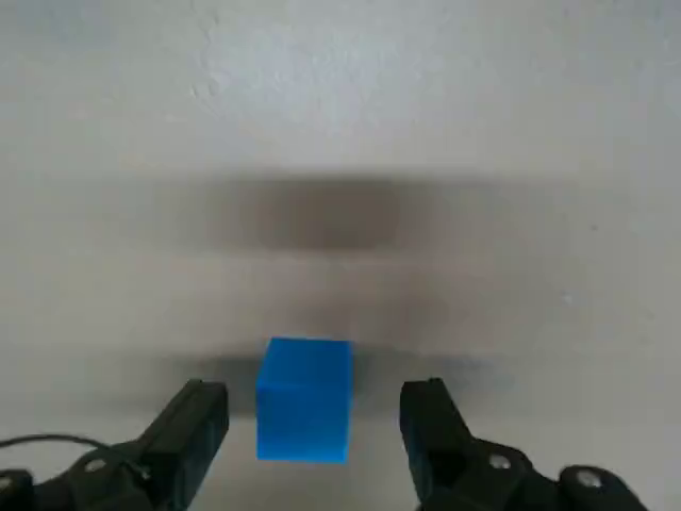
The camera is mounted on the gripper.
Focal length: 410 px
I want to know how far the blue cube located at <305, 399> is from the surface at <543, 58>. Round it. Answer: about 0.15 metres
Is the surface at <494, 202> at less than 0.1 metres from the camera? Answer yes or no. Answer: no
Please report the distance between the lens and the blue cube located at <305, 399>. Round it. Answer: about 0.14 metres
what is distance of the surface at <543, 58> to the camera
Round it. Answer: about 0.15 metres
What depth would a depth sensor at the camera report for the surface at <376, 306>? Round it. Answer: about 0.17 metres
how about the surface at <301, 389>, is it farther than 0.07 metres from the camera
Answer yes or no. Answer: yes
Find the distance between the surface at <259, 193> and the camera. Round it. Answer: about 0.16 metres
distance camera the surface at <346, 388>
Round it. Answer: about 0.15 metres
